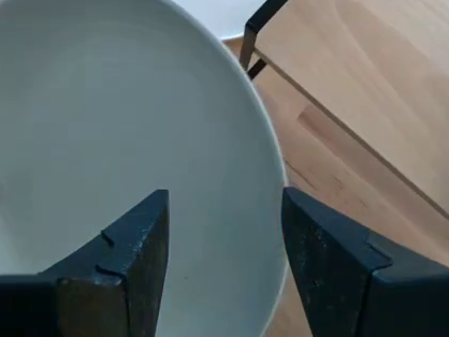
which direction should the robot hand go, and how much, to face the white plate at (103,111) straight on
Use cm. A rough figure will do.
Answer: 6 cm left / 1 cm up.
